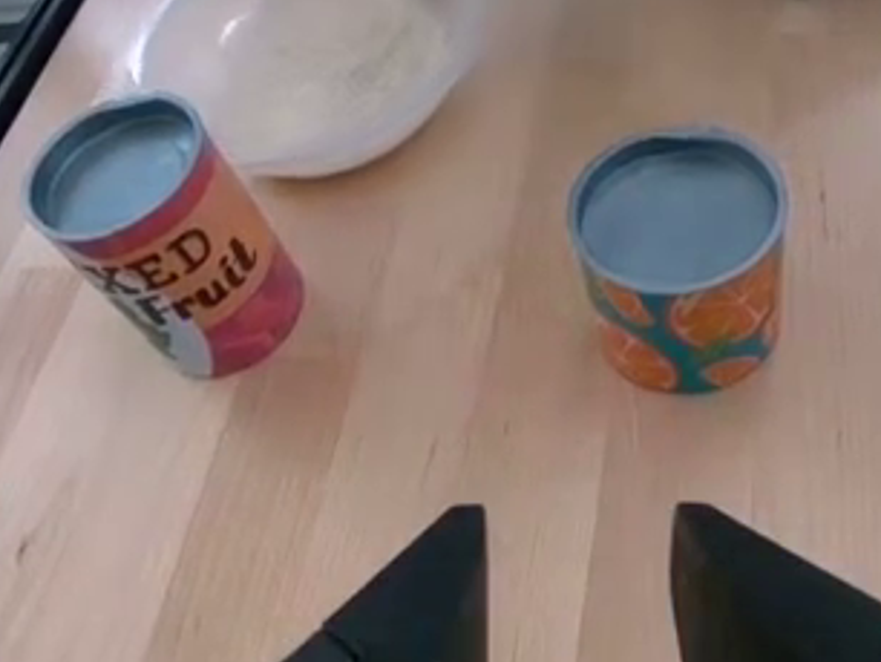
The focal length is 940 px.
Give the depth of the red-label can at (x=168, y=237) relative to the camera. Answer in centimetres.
The red-label can at (x=168, y=237) sits about 29.7 cm away.
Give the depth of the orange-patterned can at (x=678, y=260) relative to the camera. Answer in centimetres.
The orange-patterned can at (x=678, y=260) sits about 27.0 cm away.
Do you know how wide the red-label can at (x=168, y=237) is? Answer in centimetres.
About 5.8 cm.
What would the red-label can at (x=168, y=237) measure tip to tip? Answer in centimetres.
Roughly 10.3 cm at its longest.
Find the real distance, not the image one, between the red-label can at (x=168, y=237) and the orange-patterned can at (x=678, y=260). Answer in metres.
Approximately 0.160 m.
